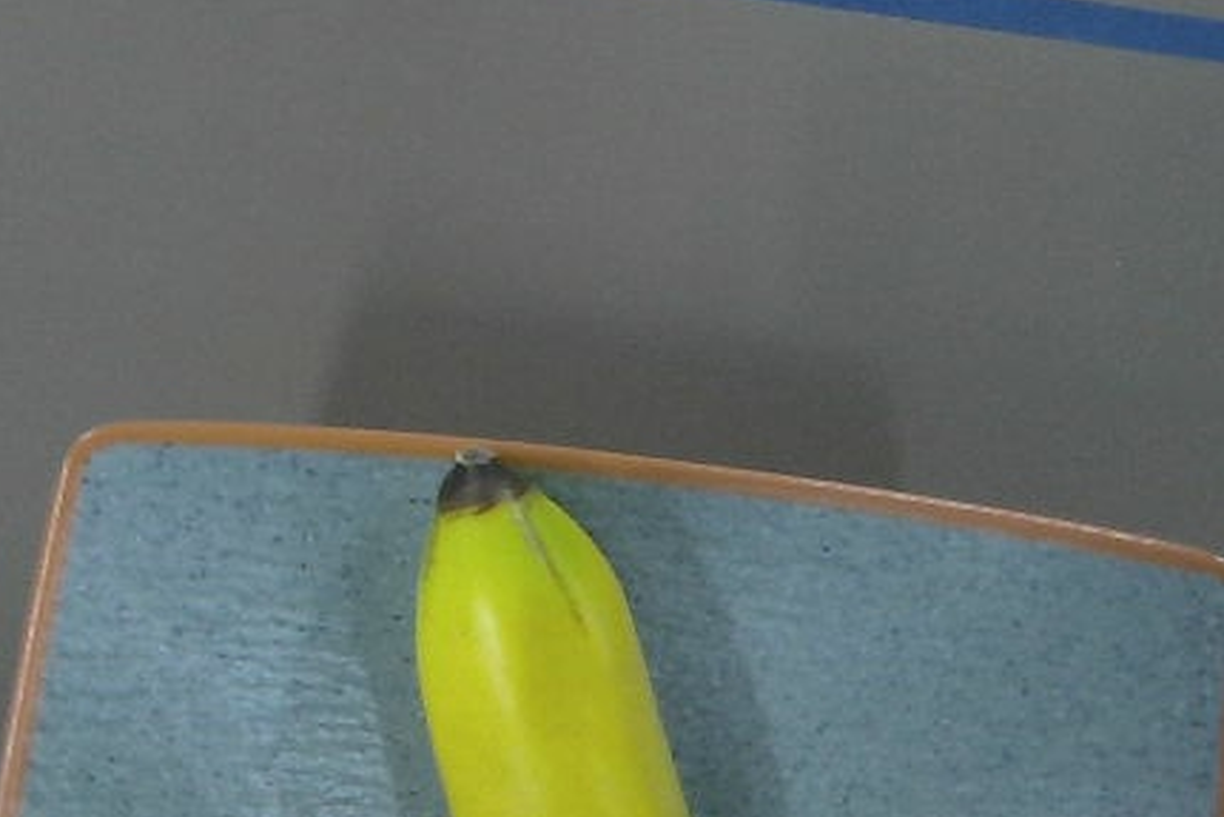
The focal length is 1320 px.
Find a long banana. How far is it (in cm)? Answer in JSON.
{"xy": [542, 713], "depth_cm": 20.4}
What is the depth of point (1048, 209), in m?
0.304
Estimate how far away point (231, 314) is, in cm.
28.4
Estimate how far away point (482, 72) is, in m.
0.294
